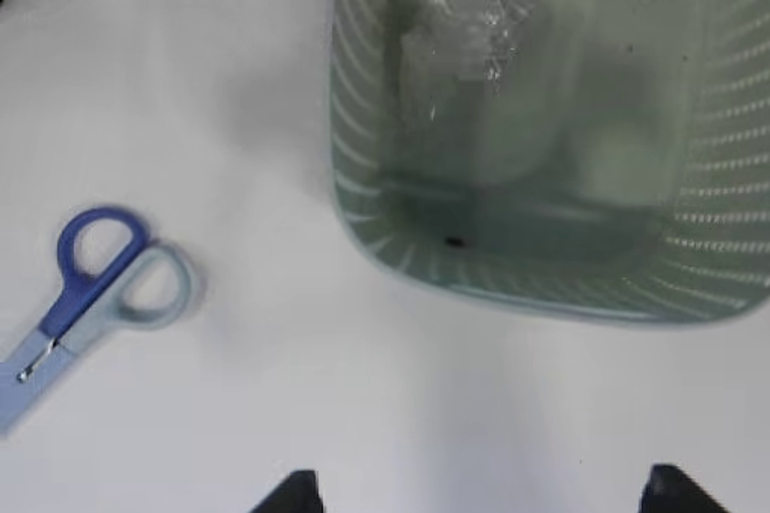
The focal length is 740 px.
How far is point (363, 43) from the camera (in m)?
0.254
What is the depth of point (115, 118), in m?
0.286
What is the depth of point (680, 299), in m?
0.258
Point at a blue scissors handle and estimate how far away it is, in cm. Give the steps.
Pixel: (82, 287)
Endpoints: (57, 244), (106, 289)
Span in pixels = sqrt((106 - 57)^2 + (289 - 244)^2) = 67 px
Physical span: about 2.5 cm
Distance = focal length * physical span / span in pixels = 740 * 2.5 / 67 = 27.6 cm
